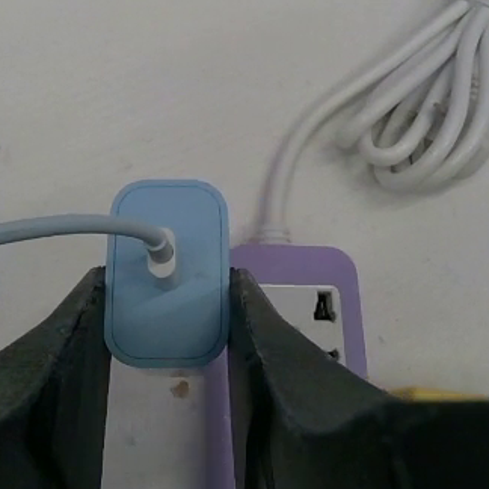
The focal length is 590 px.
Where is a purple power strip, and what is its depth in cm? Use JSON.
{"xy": [273, 263], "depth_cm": 19.8}
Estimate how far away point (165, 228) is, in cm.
12.9
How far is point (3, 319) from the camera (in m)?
0.207
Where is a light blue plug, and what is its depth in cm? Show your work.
Pixel: (162, 323)
Endpoints: (106, 273), (228, 273)
Size in pixels = 228 - 106 = 122 px
True size ≈ 2.8 cm
Depth = focal length * true size / size in pixels = 590 * 2.8 / 122 = 13.5 cm
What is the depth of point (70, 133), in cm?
23.8
